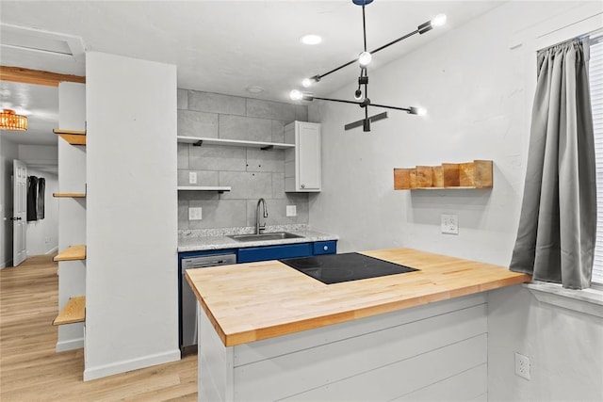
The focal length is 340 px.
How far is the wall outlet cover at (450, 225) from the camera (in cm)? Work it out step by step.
Endpoints: (449, 214), (449, 234)
Real span ≈ 13.8 cm
Apparent span = 234 - 214 = 20 px
Depth = focal length · real span / apparent span = 340 · 13.8 / 20 = 234.6 cm
